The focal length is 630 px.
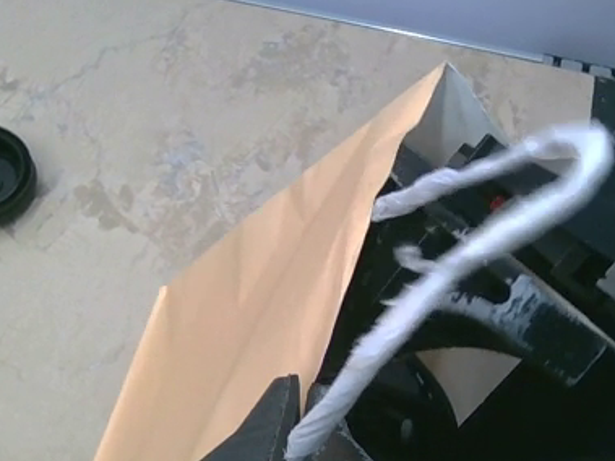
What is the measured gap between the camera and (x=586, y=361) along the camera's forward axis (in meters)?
0.112

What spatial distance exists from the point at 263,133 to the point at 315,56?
116 millimetres

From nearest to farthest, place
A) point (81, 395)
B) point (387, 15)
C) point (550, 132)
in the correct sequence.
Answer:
point (81, 395)
point (550, 132)
point (387, 15)

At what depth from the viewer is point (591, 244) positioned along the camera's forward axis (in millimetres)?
134

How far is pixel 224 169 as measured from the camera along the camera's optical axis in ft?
1.842

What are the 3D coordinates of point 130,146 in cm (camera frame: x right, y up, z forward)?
(-15.6, 7.3, 57.9)

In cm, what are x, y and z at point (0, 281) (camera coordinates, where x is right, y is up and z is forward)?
(-23.8, -4.0, 49.9)

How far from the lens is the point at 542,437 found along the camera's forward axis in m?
0.194

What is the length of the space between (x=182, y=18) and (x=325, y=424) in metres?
0.642

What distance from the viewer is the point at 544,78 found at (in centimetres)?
62.5

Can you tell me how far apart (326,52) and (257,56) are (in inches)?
2.73

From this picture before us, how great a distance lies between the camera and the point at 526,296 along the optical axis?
0.110 metres

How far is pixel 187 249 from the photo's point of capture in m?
0.515

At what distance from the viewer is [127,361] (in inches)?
17.92

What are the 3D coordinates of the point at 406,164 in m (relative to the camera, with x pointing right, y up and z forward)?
(0.028, 0.018, 0.179)

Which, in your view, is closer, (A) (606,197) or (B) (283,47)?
(A) (606,197)

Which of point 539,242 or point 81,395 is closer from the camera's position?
point 539,242

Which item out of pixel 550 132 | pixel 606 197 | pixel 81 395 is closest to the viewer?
pixel 606 197

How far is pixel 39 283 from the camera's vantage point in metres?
0.497

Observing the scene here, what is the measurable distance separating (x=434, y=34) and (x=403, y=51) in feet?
0.254

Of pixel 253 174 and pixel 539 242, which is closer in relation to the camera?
pixel 539 242

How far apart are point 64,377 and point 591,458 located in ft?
1.235

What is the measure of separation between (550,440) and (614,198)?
8.8 cm
